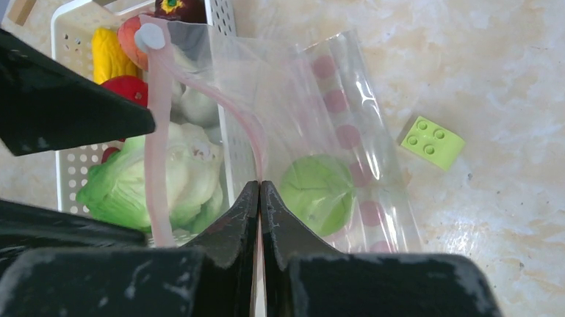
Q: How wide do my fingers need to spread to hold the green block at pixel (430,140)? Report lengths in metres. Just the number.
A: 0.031
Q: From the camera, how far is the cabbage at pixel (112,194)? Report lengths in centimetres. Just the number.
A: 28.4
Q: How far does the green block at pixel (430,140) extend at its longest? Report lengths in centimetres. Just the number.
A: 4.6
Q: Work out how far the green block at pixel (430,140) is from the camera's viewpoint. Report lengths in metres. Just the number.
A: 0.285
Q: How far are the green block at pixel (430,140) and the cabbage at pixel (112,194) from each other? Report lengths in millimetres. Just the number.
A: 290
